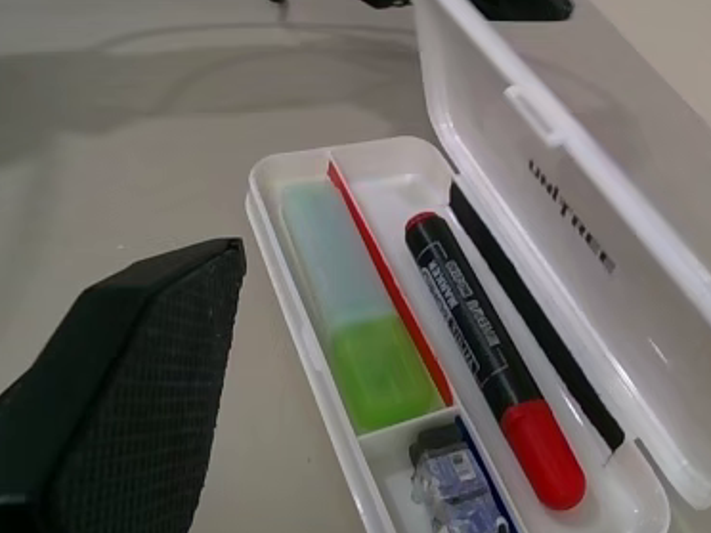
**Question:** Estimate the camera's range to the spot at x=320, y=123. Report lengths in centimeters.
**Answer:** 37.5 cm.

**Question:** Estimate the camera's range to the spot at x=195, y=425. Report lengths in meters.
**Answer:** 0.088 m.

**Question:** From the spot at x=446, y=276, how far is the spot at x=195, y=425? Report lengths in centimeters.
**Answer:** 21.2 cm.

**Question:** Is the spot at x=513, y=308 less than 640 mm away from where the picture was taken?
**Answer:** Yes.

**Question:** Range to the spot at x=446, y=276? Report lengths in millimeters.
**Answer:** 292 mm.

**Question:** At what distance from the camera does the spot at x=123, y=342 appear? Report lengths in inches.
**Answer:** 2.8 in.

